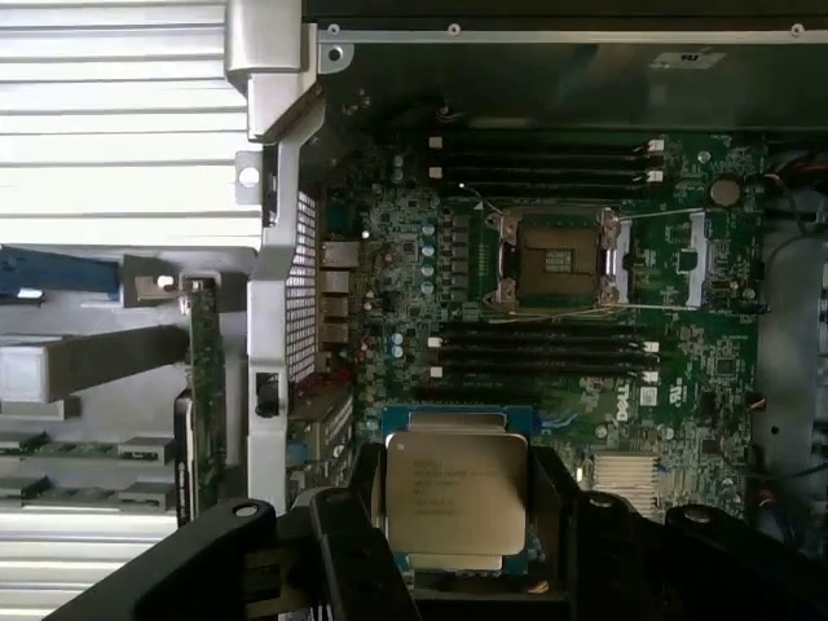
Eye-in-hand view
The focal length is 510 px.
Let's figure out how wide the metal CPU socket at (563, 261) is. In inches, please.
2.1 in
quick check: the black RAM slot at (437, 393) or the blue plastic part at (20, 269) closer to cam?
the blue plastic part
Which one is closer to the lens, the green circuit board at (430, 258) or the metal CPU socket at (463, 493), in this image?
the metal CPU socket
